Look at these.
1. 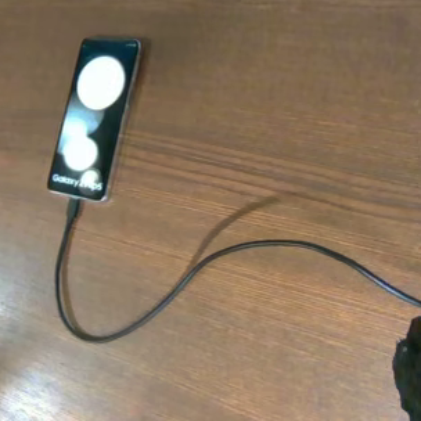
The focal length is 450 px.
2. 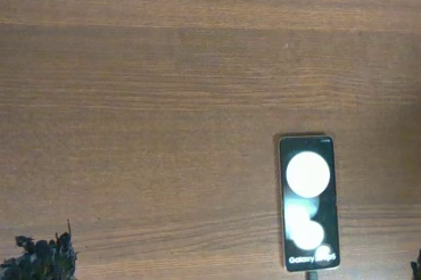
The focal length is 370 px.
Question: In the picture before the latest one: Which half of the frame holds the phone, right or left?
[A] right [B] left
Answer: [B] left

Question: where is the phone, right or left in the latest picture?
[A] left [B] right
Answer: [B] right

